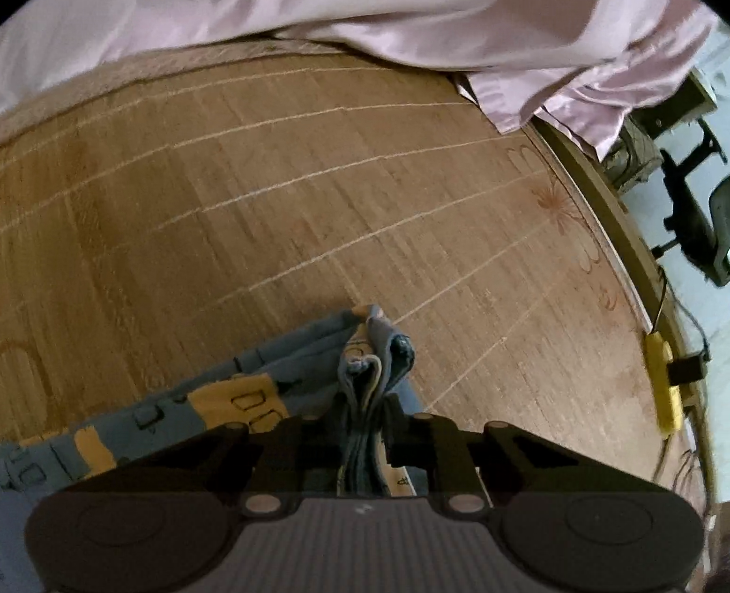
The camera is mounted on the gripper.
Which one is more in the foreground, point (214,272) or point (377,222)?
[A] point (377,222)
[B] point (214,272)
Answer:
[B]
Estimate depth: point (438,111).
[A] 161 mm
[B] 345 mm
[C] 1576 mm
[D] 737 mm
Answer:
[B]
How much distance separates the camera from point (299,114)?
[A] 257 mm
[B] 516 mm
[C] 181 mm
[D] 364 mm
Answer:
[A]
